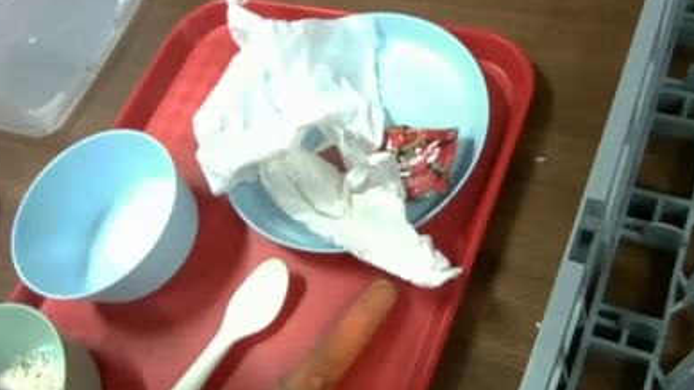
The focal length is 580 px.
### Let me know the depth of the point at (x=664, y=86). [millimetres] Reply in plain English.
The point at (x=664, y=86) sits 331 millimetres from the camera.

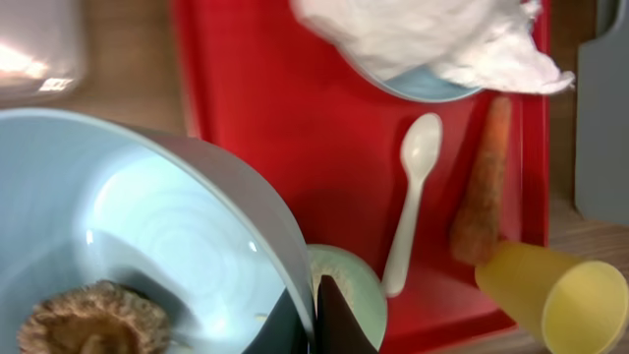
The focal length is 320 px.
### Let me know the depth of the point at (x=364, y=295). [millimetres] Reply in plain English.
The point at (x=364, y=295) sits 243 millimetres from the camera.

